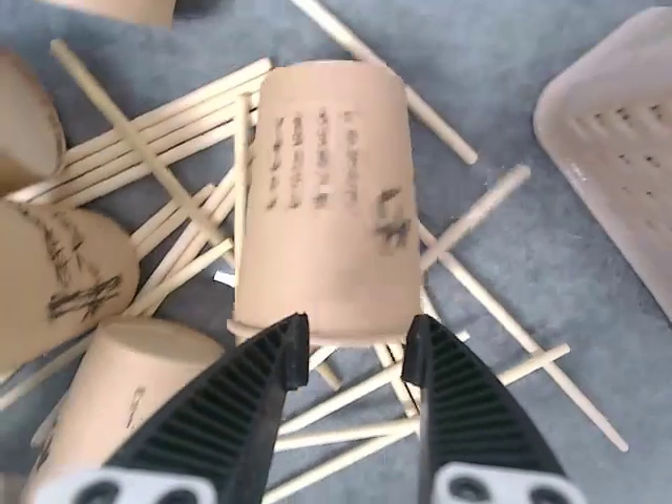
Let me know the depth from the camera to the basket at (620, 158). Measured from the camera, the basket at (620, 158) is 6.2 inches away.
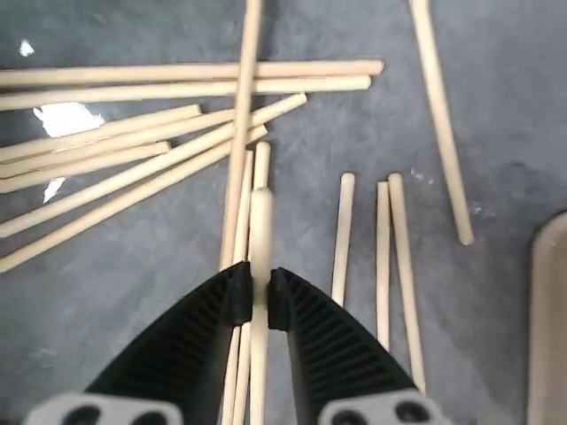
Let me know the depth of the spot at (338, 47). Measured from the camera, the spot at (338, 47) is 6.2 inches away.
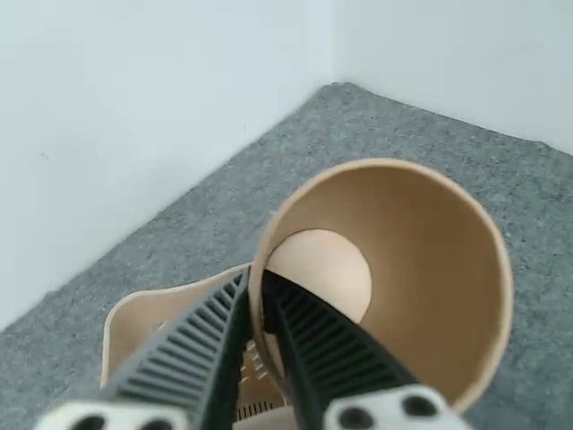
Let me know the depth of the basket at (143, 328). Measured from the camera, the basket at (143, 328) is 8.3 inches away.
